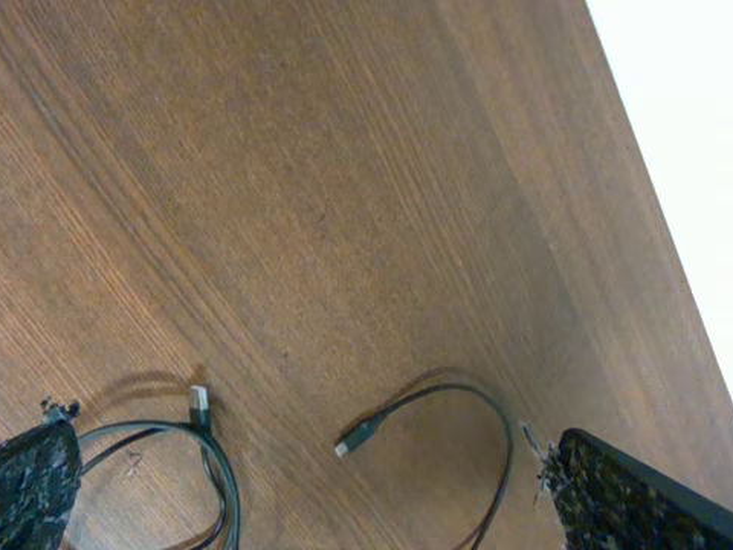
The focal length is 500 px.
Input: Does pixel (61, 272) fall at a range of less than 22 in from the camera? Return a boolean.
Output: True
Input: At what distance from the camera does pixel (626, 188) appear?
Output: 18.6 in.
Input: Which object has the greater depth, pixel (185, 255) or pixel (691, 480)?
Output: Pixel (691, 480).
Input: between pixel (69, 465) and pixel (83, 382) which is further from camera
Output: Pixel (83, 382).
